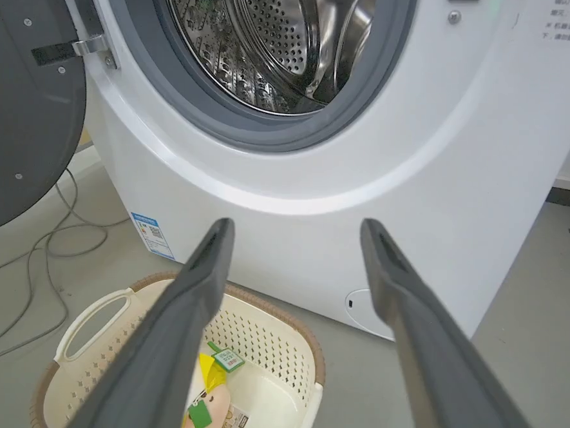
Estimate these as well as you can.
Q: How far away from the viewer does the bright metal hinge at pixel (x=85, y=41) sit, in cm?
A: Around 38.2 cm.
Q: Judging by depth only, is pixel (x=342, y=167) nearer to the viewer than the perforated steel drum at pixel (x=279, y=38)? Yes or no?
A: Yes.
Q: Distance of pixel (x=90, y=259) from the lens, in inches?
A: Around 29.2 in.
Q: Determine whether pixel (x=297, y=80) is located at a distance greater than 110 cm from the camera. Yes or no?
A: No.
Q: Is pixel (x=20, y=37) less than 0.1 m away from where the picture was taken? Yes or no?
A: No.
